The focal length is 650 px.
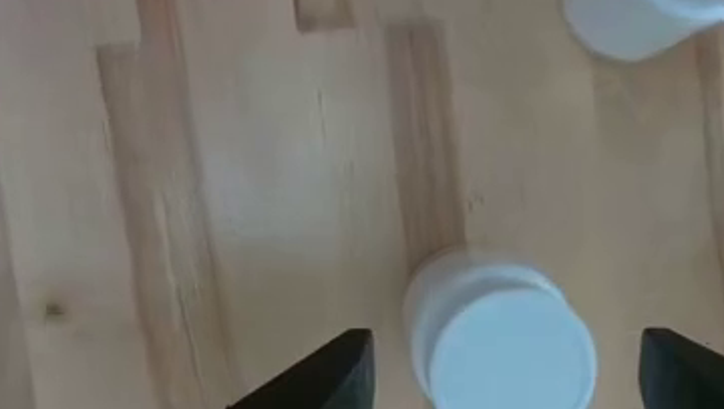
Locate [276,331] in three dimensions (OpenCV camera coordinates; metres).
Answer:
(-0.025, 0.038, 0.200)

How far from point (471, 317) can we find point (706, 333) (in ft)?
0.391

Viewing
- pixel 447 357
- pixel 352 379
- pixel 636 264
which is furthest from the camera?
pixel 636 264

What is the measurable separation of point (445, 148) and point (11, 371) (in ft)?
0.465

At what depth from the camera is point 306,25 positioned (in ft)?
0.658

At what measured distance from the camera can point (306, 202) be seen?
7.89 inches

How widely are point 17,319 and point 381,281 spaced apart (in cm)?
10.4

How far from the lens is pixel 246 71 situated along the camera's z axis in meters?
0.201

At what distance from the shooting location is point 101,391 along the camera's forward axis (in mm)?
201

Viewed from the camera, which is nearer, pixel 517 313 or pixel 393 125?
pixel 517 313

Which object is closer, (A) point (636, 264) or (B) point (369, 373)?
(B) point (369, 373)

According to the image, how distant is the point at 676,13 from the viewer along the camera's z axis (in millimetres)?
150

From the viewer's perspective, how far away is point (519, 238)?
0.200 m

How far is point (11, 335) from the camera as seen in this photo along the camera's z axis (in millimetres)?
201

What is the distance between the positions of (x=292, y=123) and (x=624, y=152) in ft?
0.337

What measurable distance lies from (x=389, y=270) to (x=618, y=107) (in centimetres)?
8.8

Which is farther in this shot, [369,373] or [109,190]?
[109,190]

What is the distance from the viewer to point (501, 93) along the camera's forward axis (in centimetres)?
20.0

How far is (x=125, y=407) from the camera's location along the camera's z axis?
0.201 m

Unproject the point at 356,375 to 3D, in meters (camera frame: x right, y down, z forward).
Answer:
(0.000, 0.024, 0.093)

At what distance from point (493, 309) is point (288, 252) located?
8.8 cm

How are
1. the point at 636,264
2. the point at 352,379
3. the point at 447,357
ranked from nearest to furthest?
the point at 352,379
the point at 447,357
the point at 636,264

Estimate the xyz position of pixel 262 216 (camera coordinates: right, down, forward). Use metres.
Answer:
(-0.028, 0.004, 0.200)
